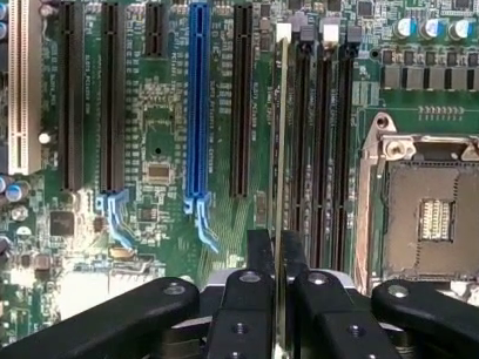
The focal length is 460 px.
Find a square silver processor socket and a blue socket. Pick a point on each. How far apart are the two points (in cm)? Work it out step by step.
Square silver processor socket: pixel (438, 215), depth: about 22.1 cm
Blue socket: pixel (197, 108), depth: about 21.3 cm
Offset across the image: about 12.6 cm
Depth offset = 22.1 - 21.3 = 0.8 cm
Distance = sqrt(offset across the image^2 + depth offset^2) = sqrt(12.6^2 + 0.8^2) = 12.6 cm
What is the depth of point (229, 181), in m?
0.217
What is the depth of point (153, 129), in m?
0.221
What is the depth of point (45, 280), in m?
0.226
